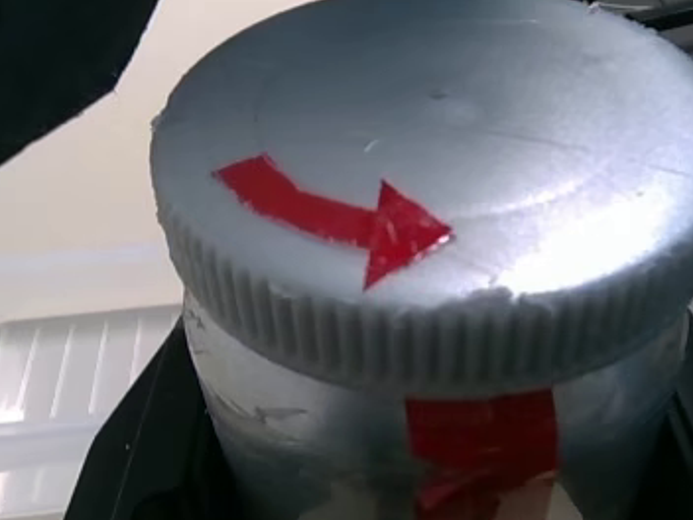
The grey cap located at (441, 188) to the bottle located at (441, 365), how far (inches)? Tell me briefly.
Roughly 0.7 inches in a straight line.
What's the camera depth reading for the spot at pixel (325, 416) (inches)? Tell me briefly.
3.0 inches from the camera.
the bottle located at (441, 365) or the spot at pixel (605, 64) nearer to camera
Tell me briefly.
The bottle located at (441, 365) is closer.
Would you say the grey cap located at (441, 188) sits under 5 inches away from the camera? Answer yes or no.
yes
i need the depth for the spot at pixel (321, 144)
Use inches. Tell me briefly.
The depth is 3.2 inches.
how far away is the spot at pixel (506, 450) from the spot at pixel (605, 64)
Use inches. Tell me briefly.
The distance is about 1.8 inches.
